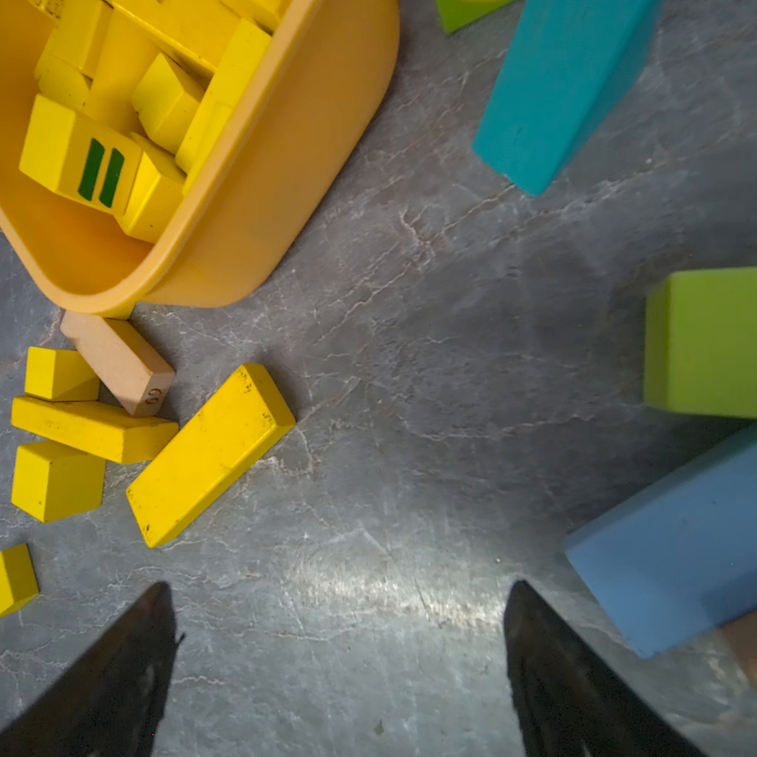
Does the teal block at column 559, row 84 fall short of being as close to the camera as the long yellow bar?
no
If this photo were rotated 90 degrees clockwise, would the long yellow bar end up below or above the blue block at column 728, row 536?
above
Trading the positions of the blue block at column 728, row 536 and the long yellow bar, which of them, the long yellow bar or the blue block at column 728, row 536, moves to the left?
the blue block
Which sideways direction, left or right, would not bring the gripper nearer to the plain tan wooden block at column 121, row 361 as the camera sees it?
right
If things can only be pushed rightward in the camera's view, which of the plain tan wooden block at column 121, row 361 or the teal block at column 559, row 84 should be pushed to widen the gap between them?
the teal block
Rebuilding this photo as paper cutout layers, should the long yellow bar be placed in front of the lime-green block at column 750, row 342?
no
